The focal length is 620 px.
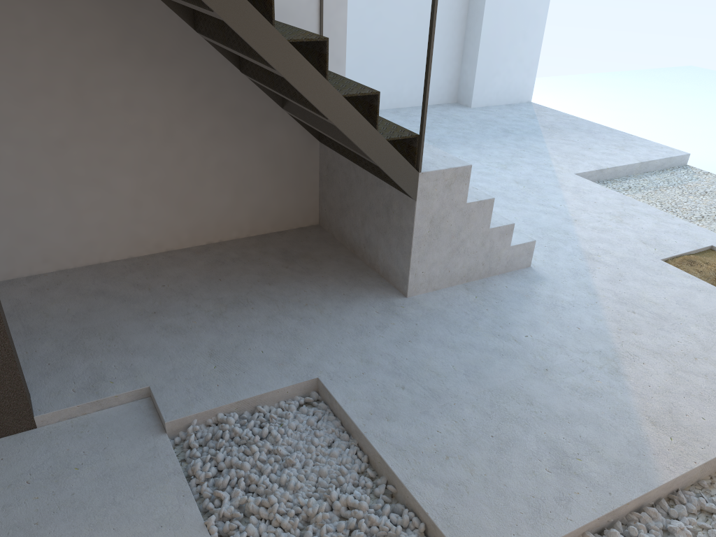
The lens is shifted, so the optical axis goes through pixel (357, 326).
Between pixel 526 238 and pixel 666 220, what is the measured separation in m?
1.55

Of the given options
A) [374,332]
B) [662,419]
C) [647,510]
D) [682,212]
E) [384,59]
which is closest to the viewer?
[647,510]

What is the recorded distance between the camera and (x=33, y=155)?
3263 millimetres

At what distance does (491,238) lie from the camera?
11.9 ft

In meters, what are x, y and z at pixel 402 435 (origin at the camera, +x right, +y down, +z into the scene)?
(0.18, 0.45, 2.55)

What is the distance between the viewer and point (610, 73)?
1418 cm

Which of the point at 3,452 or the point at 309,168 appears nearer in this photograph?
the point at 3,452

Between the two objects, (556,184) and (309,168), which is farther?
(556,184)

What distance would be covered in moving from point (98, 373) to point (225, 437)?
2.38 ft

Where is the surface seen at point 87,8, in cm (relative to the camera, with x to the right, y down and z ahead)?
(-134, -158, 306)

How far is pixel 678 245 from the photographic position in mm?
4300

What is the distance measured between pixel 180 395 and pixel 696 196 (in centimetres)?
493

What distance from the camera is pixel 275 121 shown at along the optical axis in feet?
12.5

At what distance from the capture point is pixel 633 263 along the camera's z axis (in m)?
4.02

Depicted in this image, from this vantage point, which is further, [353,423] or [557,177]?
[557,177]

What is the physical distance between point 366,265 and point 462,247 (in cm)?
63

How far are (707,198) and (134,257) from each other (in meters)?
4.80

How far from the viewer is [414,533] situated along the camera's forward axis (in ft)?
7.35

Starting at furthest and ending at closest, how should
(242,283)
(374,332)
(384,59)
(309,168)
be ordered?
(384,59)
(309,168)
(242,283)
(374,332)

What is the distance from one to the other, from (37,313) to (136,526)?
5.15ft

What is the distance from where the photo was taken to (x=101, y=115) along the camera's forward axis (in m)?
3.33

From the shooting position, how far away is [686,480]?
8.16 ft

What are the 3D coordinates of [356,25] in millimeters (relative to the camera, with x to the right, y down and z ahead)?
(-11, -3220, 6596)
